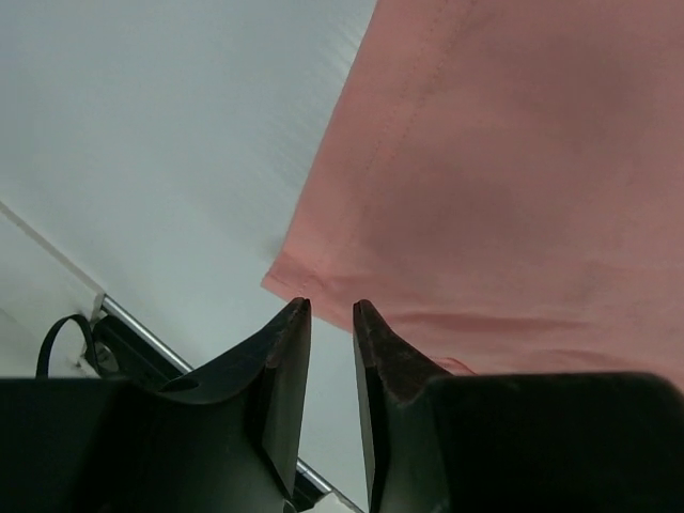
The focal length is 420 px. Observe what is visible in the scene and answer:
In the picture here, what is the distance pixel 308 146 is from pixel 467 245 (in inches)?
2.71

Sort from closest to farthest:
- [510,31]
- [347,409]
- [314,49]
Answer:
[510,31], [314,49], [347,409]

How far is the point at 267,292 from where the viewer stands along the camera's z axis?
0.681 ft

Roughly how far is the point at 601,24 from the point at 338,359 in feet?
0.550

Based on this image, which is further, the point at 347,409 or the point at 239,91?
the point at 347,409

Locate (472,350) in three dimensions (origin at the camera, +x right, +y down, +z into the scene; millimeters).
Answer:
(53, 36, 173)

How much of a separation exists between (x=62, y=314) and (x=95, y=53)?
21.0 centimetres

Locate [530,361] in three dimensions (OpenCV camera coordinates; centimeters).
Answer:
(7.3, 3.9, 16.4)

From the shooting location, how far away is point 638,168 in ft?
0.377

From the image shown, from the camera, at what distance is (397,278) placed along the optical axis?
17.0 cm

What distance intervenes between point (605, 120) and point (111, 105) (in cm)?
19.4

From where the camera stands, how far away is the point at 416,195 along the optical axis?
5.82 inches

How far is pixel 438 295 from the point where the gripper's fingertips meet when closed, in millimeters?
46

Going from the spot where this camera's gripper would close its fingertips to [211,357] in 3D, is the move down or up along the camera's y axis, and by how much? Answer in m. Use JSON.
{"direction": "down", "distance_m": 0.043}

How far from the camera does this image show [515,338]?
6.35 inches

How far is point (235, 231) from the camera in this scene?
7.67 inches

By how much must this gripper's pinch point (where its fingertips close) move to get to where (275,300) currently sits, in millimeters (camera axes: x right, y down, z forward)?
(-29, 3, 59)

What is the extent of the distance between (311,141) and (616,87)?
95 millimetres

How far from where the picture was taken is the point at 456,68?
122mm

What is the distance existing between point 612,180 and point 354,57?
0.086 m

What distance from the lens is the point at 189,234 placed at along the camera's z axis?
210mm

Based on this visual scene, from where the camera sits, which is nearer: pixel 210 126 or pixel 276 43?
pixel 276 43

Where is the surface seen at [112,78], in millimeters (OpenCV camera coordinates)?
(-100, -79, 179)

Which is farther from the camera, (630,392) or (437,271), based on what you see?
(437,271)

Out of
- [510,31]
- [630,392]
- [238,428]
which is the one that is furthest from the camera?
[510,31]

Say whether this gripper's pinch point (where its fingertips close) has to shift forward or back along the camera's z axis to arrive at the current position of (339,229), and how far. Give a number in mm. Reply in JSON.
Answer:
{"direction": "forward", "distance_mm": 20}

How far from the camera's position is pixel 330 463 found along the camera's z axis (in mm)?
268
